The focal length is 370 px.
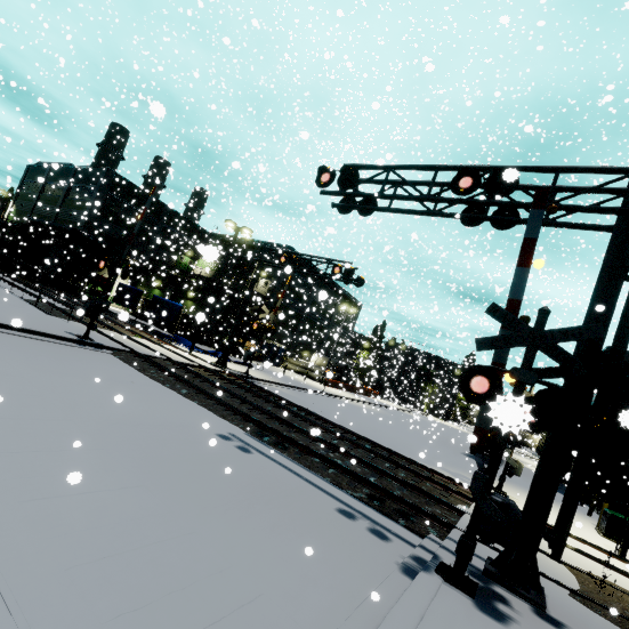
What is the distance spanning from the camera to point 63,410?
26.0 feet

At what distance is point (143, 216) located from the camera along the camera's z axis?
1627 centimetres

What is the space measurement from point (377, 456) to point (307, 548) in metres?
10.4

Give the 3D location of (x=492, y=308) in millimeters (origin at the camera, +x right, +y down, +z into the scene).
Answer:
(3447, -90, 7235)

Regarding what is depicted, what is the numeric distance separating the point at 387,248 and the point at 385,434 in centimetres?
1536

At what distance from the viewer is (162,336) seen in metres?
29.7

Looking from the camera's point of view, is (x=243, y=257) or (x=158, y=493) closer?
(x=158, y=493)

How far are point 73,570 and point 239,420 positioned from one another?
29.1ft

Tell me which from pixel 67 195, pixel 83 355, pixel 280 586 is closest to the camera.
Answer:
pixel 280 586

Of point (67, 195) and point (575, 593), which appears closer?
point (575, 593)

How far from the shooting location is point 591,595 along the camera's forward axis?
8.10m

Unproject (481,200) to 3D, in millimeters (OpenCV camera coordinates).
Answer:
(4057, -2764, 9206)

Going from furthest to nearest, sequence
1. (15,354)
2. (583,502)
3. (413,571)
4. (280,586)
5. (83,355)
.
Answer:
(583,502) > (83,355) > (15,354) > (413,571) > (280,586)

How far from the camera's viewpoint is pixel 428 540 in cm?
821

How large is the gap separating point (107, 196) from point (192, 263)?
15445 millimetres

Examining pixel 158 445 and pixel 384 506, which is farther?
pixel 384 506

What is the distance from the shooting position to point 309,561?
18.6ft

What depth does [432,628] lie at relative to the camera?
185 inches

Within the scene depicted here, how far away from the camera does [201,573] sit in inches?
175

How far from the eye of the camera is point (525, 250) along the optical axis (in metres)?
7.36

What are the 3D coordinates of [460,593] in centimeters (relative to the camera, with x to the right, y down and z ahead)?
(241, 462, 595)

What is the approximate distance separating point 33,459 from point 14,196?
66647 mm

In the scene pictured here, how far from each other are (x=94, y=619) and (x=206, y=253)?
3720 mm
